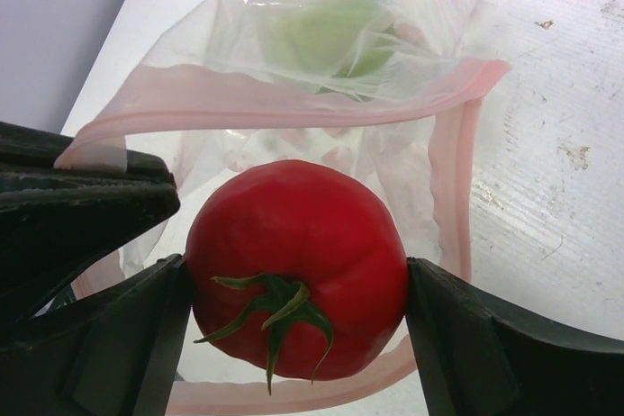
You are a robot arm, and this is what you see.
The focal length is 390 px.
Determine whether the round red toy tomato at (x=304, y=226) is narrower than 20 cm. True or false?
True
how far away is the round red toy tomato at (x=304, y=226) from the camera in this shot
11.2 cm
